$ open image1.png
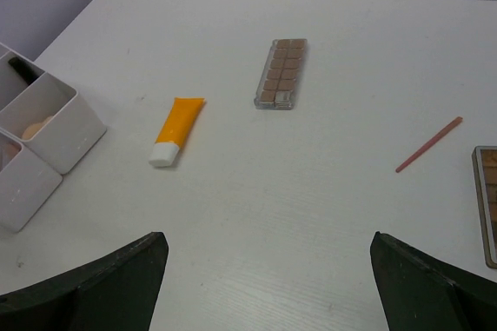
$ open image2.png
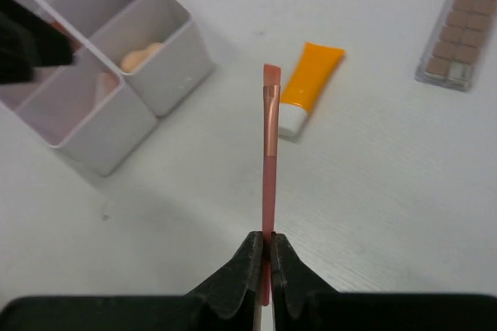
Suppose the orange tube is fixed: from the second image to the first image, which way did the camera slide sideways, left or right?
right
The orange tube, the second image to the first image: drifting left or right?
left
